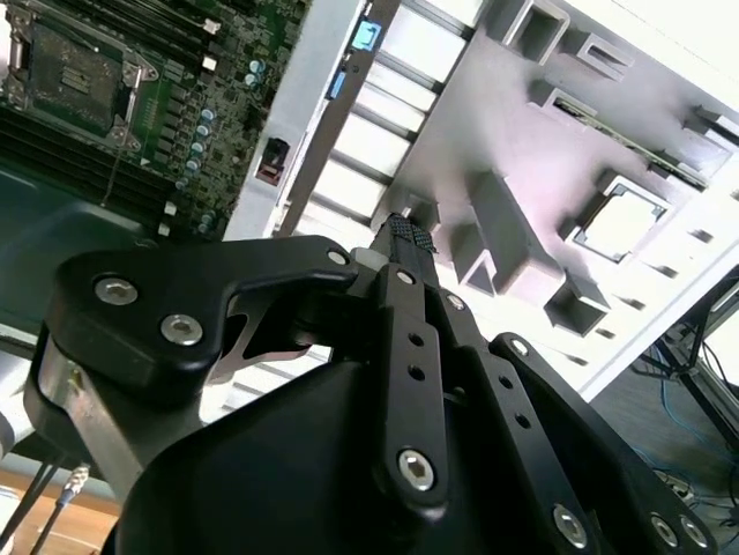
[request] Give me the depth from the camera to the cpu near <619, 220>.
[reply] 36 centimeters.
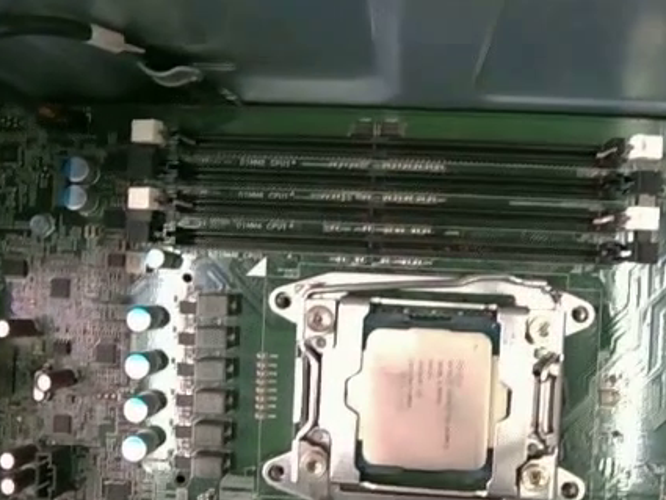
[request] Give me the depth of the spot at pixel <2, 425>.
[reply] 21 centimeters.
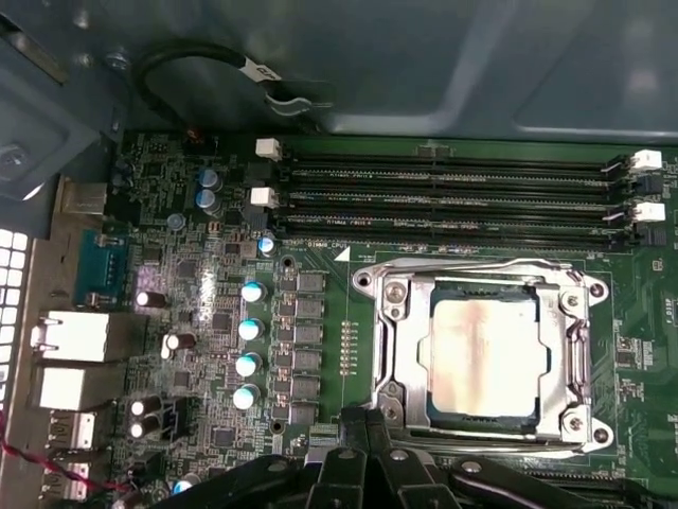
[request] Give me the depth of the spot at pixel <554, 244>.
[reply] 17 centimeters.
